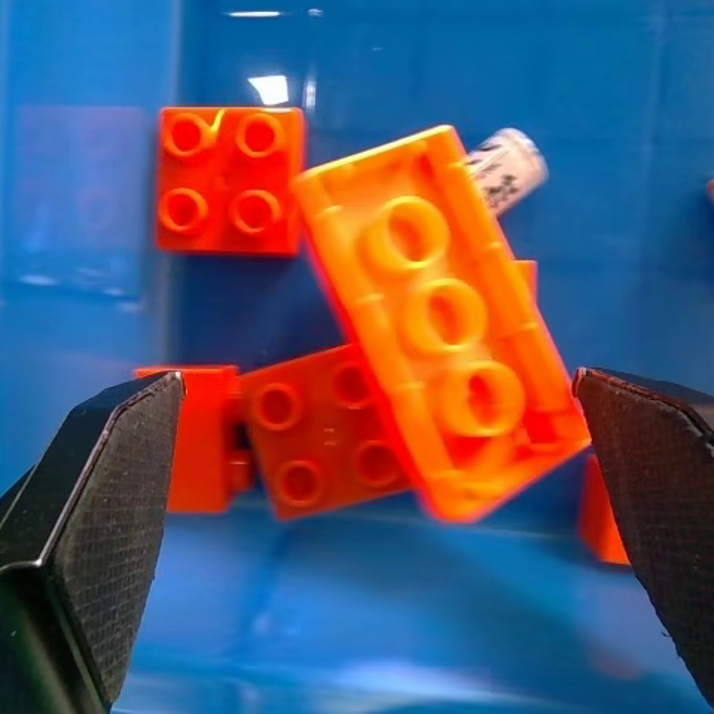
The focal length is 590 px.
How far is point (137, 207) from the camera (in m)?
0.139
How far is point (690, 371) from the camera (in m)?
0.143
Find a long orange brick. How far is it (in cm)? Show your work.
Pixel: (442, 320)
Opposite edges: (370, 150), (522, 490)
Apparent span = √((522 − 370)² + (490 − 150)²) = 372 px
True span ≈ 6.7 cm
Depth = focal length × true span / apparent span = 590 × 6.7 / 372 = 10.6 cm
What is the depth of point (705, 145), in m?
0.143
